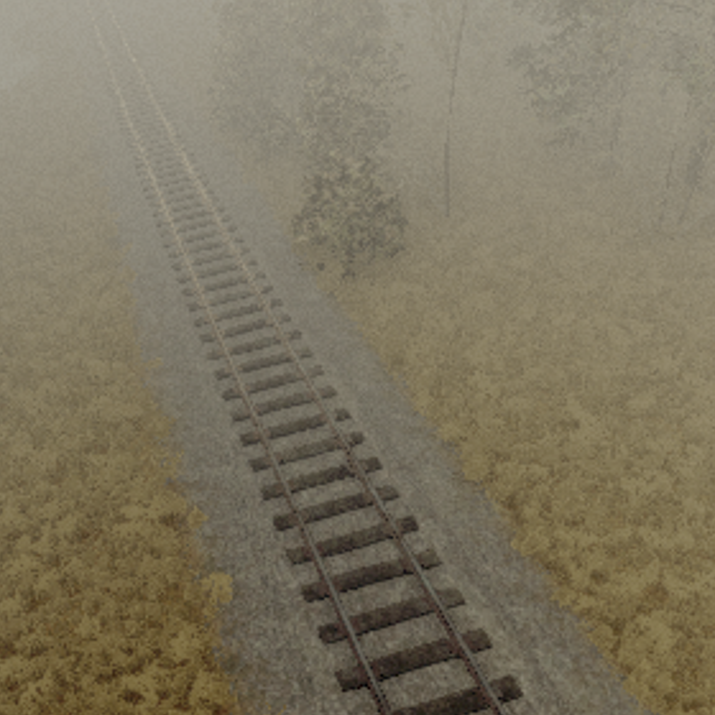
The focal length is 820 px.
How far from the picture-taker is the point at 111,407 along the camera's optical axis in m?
19.8

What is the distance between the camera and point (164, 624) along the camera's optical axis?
43.8ft

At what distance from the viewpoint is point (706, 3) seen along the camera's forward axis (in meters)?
22.7

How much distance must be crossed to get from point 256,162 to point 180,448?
1917 cm

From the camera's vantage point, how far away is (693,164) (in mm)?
27639

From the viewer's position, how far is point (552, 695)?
39.1ft

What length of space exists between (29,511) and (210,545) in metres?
4.53

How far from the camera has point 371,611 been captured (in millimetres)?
13354

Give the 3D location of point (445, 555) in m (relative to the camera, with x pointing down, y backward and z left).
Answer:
(3.57, -14.50, -1.53)

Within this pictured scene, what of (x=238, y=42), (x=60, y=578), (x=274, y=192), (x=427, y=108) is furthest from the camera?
(x=427, y=108)

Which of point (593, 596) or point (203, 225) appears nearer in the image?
point (593, 596)

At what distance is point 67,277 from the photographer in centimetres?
2716

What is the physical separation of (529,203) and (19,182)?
22091mm

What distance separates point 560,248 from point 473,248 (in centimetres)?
264

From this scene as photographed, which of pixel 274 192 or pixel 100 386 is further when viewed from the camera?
pixel 274 192

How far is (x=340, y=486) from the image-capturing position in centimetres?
1633

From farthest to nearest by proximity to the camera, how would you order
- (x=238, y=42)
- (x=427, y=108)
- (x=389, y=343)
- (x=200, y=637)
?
(x=427, y=108)
(x=238, y=42)
(x=389, y=343)
(x=200, y=637)

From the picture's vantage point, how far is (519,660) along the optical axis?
1246 centimetres

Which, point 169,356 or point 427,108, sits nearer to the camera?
point 169,356

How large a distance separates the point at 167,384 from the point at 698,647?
1332 cm

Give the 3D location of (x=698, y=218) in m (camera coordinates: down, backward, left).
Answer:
(-3.48, -24.64, -9.04)
